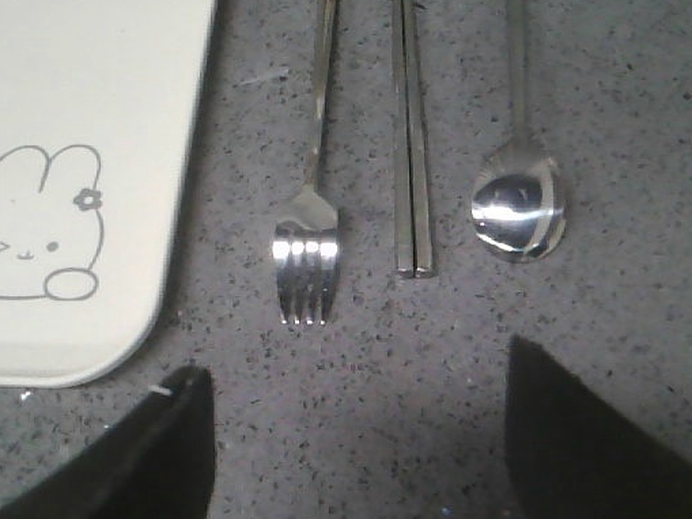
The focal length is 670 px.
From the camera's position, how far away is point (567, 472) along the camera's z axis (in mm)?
91

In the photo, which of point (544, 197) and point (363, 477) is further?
point (544, 197)

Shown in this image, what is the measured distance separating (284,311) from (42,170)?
0.12 metres

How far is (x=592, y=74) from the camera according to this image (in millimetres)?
292

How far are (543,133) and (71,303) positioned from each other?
201 mm

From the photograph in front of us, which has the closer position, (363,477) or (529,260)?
(363,477)

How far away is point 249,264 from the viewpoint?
26.2cm

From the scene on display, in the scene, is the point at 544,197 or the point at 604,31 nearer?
the point at 544,197

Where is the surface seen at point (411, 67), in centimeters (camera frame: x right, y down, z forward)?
(2.9, -8.6, 29.7)

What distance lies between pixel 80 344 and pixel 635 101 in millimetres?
244

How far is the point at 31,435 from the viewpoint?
239mm

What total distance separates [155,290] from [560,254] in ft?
0.50

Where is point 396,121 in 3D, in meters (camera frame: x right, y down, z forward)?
(0.022, -0.060, 0.286)

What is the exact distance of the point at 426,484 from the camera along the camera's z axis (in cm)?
22.4

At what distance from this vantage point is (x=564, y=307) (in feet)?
0.81

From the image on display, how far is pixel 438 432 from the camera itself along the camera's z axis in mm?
231

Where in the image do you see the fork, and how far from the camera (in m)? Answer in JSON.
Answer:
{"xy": [312, 197], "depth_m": 0.272}

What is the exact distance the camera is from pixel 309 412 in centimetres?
23.7
